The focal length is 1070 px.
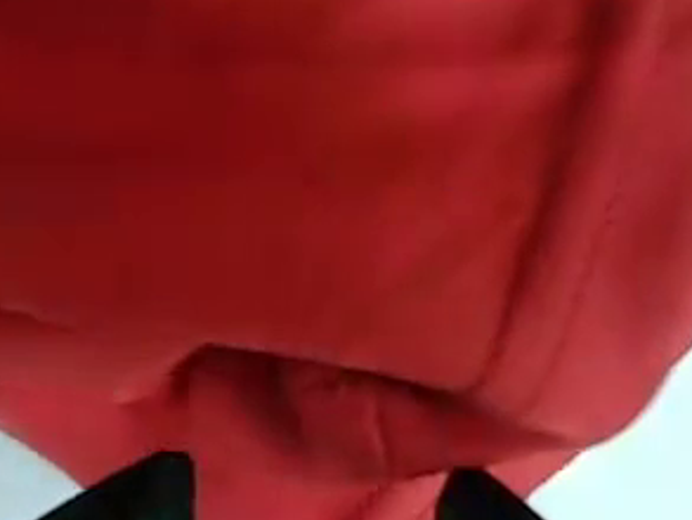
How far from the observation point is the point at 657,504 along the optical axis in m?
0.180

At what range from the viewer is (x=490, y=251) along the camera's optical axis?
0.450 feet

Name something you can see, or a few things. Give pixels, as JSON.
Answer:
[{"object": "red shirt", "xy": [183, 81]}]

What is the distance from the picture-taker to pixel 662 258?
0.460 feet

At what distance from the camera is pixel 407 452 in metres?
0.146

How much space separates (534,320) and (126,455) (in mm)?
67

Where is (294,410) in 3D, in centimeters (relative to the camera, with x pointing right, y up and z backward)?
(-0.7, -2.1, -15.2)

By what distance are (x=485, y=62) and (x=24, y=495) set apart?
0.096m

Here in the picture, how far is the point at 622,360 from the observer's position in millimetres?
142

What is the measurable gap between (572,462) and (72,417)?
0.080 meters

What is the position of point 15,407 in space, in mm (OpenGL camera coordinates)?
(-51, -23, -160)

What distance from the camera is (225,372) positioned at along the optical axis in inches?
6.16

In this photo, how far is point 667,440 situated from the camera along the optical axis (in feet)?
0.587

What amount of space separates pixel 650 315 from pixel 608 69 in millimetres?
31

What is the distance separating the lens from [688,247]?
14.0 cm
